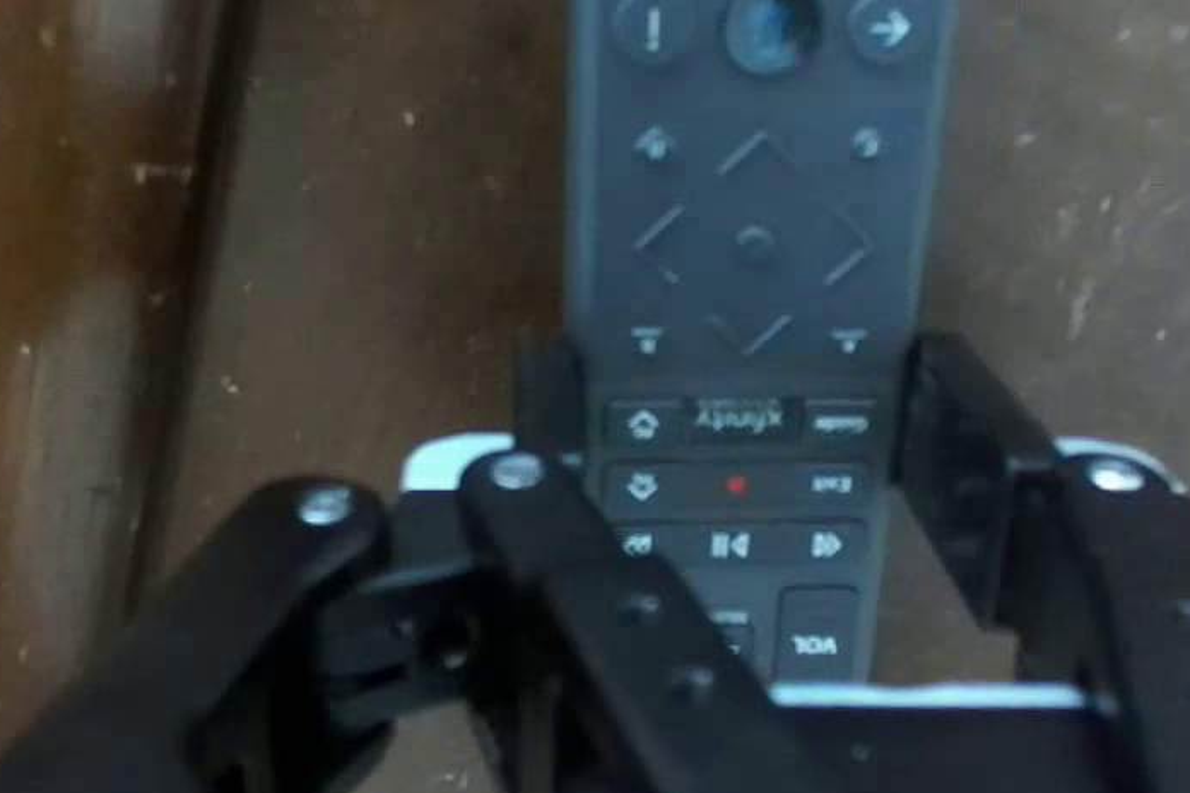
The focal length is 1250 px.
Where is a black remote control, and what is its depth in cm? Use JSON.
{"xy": [763, 86], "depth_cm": 15.1}
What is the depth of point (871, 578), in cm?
16.9
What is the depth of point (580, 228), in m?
0.16
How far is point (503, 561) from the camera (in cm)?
11.0
